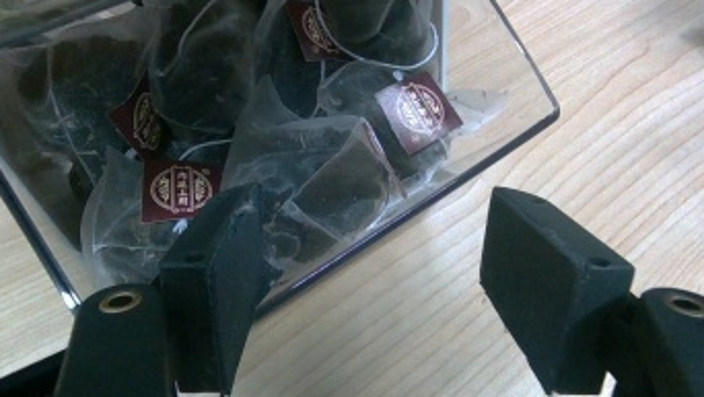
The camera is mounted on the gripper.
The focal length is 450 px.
**Question:** In this picture, how far from the camera is the point at (126, 387)? (Unit: centimeters) No need to be exact. Write numbers in words.
**Answer:** five centimetres

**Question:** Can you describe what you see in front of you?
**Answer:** My dark gripper is open over a light wood-grain surface, beside a clear container filled with mesh tea bags that have dark red tags.

**Question:** I'd like the distance from the camera to the point at (639, 309). (Unit: centimeters) No need to be exact. Write numbers in words.
**Answer:** seven centimetres

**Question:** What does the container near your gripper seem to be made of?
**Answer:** It seems to be made of clear plastic.

**Question:** Compared with the box at (517, 83), is the tea bags at (309, 165) farther from the camera?
**Answer:** no

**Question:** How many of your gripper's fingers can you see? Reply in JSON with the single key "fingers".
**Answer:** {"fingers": 2}

**Question:** Does the camera see the point at (278, 363) at a greater distance than the point at (210, 101)?
**Answer:** yes

